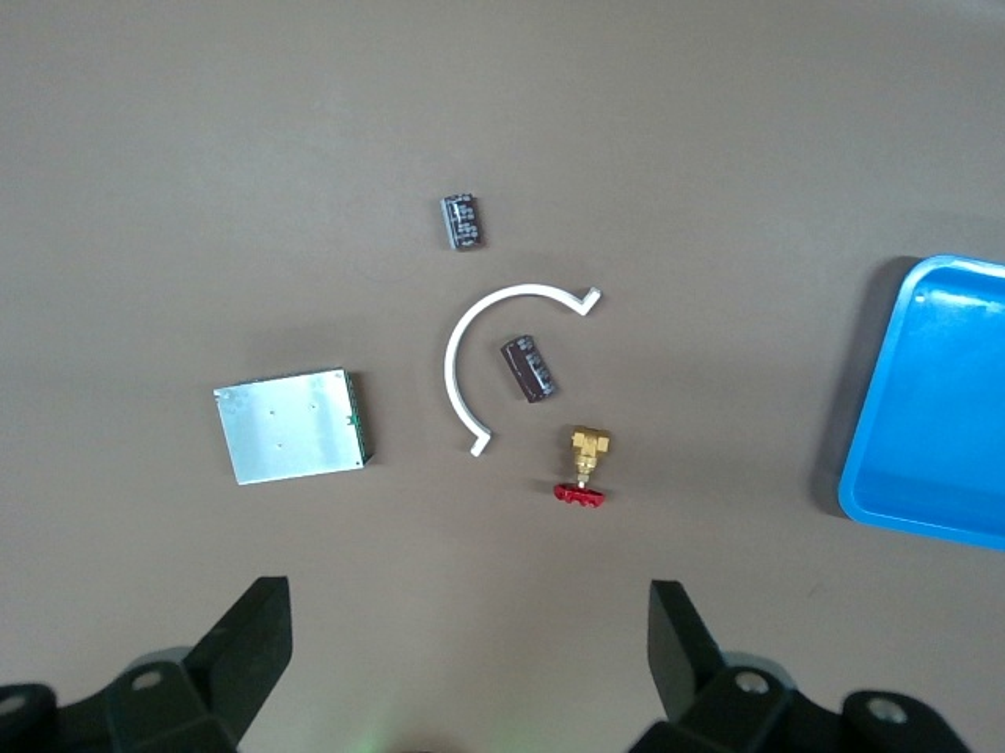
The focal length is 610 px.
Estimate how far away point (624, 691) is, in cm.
67.0
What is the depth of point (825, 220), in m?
0.570
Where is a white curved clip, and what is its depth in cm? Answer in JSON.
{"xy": [581, 305], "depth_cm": 57.2}
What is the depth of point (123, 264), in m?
0.600
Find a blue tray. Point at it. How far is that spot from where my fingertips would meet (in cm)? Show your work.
Where the fingertips would meet: at (469, 613), depth ≈ 16.4 cm
Blue tray: at (927, 455), depth ≈ 60.7 cm
Ahead = object depth - fingertip depth = 60.7 - 16.4 = 44.3 cm
Right of the fingertips ≈ 43.2 cm
Down from the fingertips ≈ 1.1 cm
Distance = √(ahead² + right² + down²) = √(44.3² + 43.2² + 1.1²) = 61.9 cm
